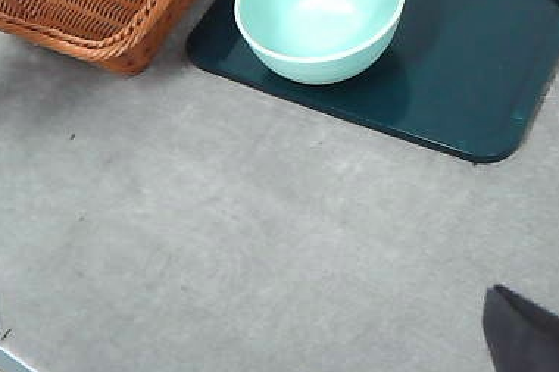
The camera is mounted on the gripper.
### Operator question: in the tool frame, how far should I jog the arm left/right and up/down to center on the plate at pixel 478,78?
16.7 cm to the right, then 5.0 cm down

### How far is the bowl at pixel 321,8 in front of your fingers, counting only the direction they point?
~41.4 cm

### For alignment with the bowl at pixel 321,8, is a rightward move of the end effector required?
yes

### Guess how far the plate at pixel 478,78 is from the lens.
~46.4 cm

